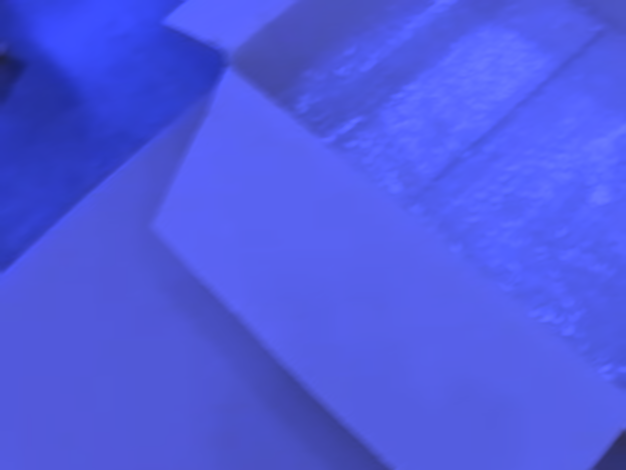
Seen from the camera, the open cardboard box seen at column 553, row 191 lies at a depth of 0.553 meters.
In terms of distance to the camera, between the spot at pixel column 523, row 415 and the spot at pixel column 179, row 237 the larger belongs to the spot at pixel column 179, row 237.
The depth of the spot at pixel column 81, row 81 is 1.976 meters.
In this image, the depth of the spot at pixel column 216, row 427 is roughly 0.548 meters.
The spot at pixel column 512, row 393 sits 0.429 meters from the camera.
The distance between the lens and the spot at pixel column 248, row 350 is 0.567 meters.
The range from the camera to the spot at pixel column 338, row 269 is 0.496 meters.
